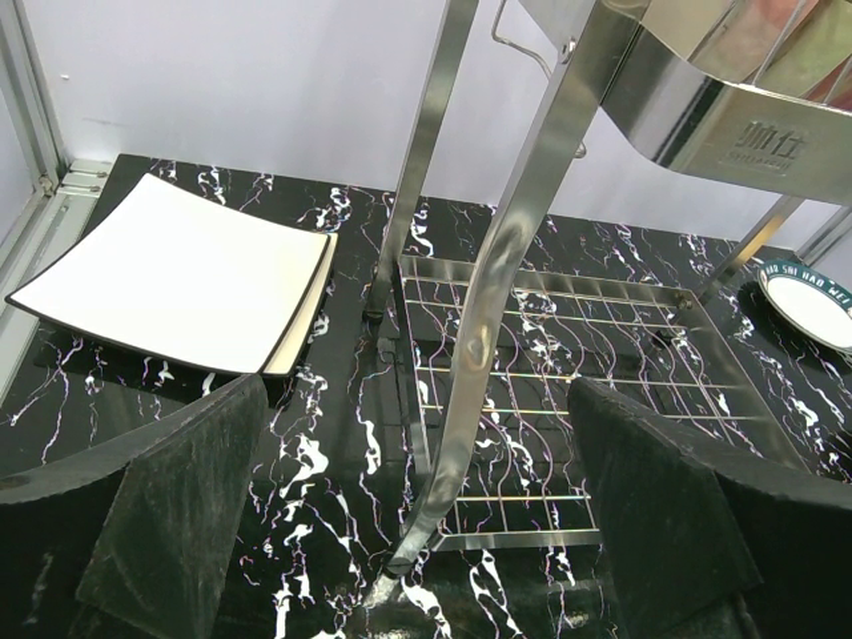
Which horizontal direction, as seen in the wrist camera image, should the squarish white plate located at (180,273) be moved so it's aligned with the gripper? Right
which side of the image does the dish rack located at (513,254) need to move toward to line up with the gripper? Left
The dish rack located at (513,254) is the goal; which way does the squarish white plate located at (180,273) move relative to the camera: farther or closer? Closer
